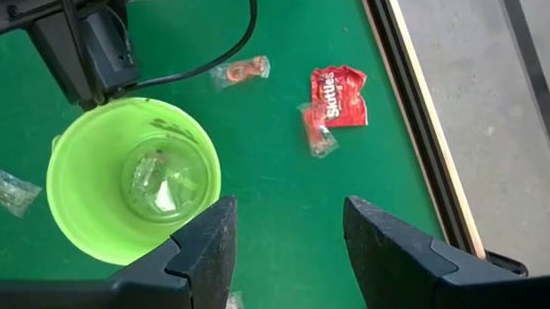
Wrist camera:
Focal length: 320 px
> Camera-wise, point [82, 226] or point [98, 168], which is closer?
Point [82, 226].
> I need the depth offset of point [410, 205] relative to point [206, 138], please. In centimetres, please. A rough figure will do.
14 cm.
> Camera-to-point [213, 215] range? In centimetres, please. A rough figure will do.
9 cm.
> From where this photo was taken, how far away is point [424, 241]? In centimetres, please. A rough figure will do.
7 cm.
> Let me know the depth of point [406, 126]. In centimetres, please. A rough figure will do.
43 cm.
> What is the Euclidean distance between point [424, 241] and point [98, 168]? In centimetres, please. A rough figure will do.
34 cm.
